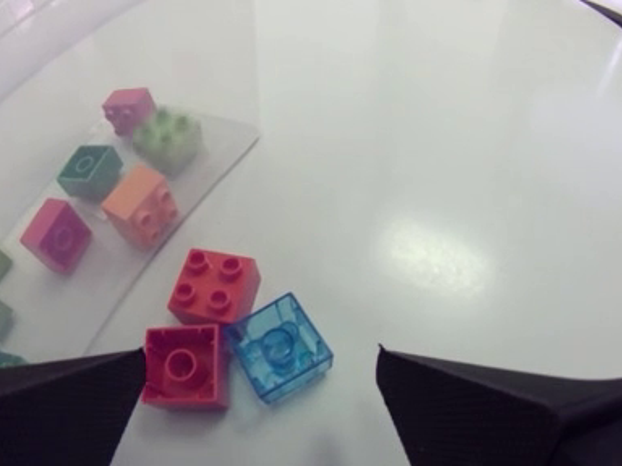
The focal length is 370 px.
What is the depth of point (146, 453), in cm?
14.2
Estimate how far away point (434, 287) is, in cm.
15.9
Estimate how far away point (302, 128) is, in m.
0.227
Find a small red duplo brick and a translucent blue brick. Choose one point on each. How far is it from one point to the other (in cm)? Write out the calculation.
Small red duplo brick: at (219, 277), depth ≈ 15.9 cm
Translucent blue brick: at (272, 338), depth ≈ 14.1 cm
Difference in the image plane ≈ 3.2 cm
Depth difference = 15.9 - 14.1 = 1.8 cm
Straight-line distance = √(difference in the image plane² + depth difference²) = √(3.2² + 1.8²) = 3.7 cm
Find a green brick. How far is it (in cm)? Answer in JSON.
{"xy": [89, 177], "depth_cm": 12.9}
